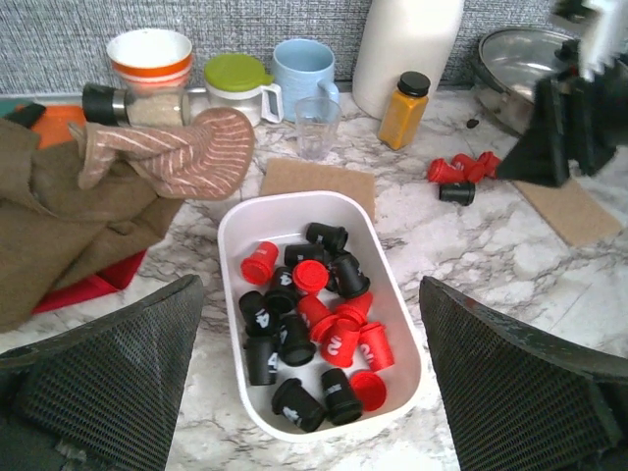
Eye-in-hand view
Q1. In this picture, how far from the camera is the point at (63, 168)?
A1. Depth: 44.2 centimeters.

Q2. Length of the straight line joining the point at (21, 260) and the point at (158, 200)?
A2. Straight line: 16.0 centimeters.

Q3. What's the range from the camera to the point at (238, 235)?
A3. Around 43.5 centimeters.

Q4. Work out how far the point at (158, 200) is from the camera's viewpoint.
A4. Depth: 46.9 centimeters.

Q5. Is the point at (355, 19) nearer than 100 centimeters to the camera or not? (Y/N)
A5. Y

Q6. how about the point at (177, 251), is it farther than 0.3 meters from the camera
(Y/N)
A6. Y

